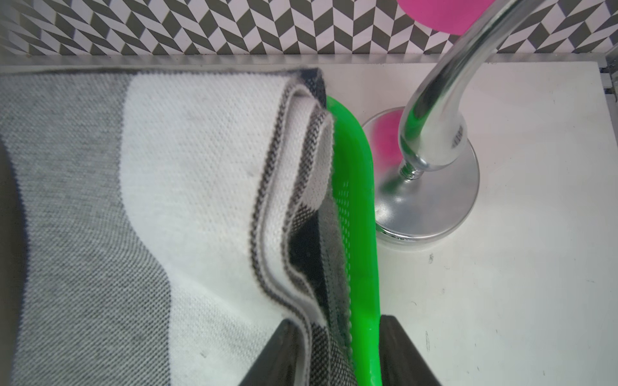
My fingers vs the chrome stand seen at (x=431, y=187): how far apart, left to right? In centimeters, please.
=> 12.2 centimeters to the right.
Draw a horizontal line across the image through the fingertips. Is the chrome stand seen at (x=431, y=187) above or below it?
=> Above.
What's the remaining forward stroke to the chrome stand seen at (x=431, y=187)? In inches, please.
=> 6.2 inches.
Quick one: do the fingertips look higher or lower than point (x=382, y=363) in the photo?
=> Higher.
